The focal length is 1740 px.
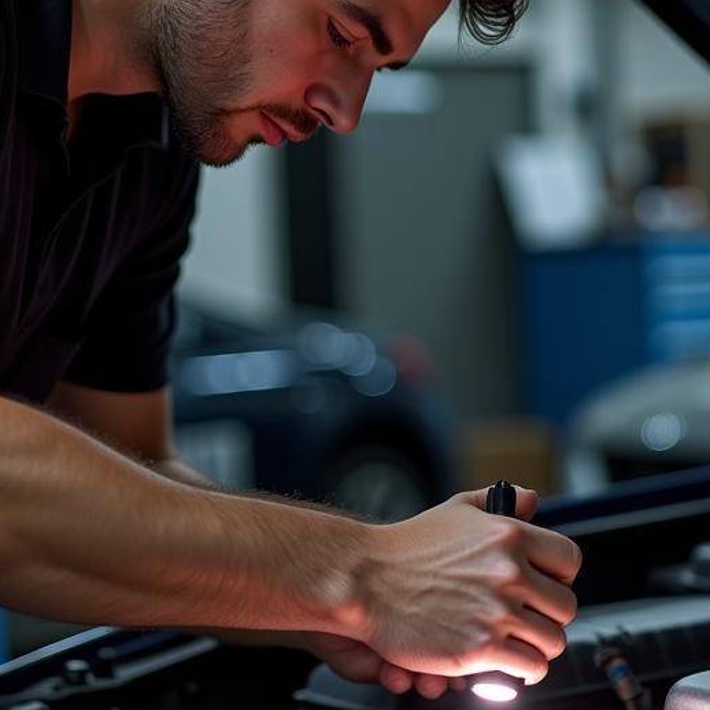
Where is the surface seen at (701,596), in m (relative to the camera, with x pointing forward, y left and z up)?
(1.95, -0.39, -0.27)

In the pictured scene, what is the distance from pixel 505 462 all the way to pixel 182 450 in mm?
2450

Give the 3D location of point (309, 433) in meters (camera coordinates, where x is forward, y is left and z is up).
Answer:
(5.25, 0.14, -0.24)

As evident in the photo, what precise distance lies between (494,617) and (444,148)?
24.7 ft

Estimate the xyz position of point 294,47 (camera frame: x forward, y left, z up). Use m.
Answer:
(1.58, 0.06, 0.28)

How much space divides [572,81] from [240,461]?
524 centimetres

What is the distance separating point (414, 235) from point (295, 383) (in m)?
3.54

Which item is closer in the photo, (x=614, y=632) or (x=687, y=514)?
(x=614, y=632)

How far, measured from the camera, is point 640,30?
10719mm

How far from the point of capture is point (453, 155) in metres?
8.85

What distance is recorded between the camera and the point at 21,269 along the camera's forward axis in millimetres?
1722

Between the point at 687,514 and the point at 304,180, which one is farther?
the point at 304,180

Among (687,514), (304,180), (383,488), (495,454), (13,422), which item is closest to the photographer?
(13,422)

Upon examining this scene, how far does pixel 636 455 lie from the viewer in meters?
4.53

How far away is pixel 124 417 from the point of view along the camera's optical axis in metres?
2.09

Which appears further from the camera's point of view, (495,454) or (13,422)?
(495,454)

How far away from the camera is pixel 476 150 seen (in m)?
8.97

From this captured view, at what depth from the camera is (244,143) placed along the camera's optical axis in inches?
66.8

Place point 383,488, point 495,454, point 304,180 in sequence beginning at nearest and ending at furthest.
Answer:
1. point 383,488
2. point 495,454
3. point 304,180

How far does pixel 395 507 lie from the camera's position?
18.3 ft

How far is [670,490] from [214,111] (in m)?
0.89

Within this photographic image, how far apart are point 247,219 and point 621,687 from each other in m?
6.54

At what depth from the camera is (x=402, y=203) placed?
8.64 meters
